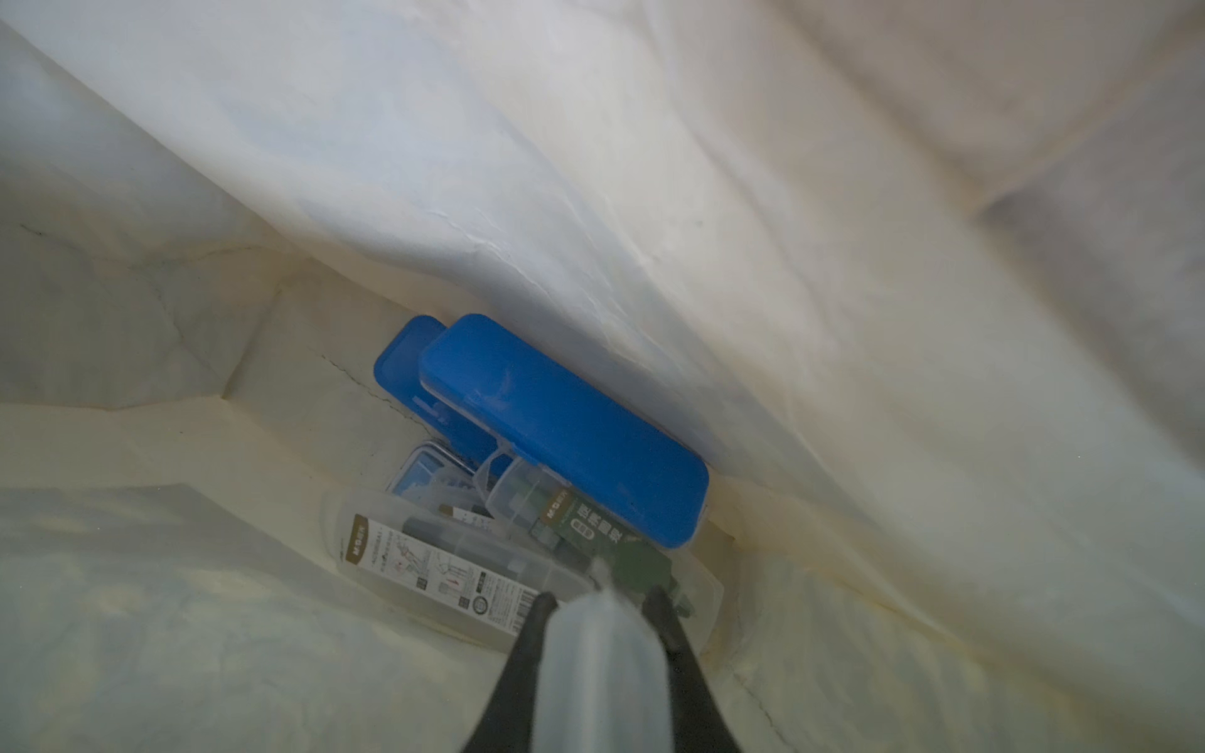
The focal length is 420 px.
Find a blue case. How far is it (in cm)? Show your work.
Position in the image: (567, 427)
Edge pixels: (434, 341), (700, 515)
Size in the image = √((700 - 434)² + (515 - 341)²) = 318 px
True size ≈ 15.8 cm
Depth = focal length × true size / size in the image = 420 × 15.8 / 318 = 20.9 cm
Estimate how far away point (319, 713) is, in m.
0.121
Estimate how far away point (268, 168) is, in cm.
15.2
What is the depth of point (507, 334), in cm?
22.9
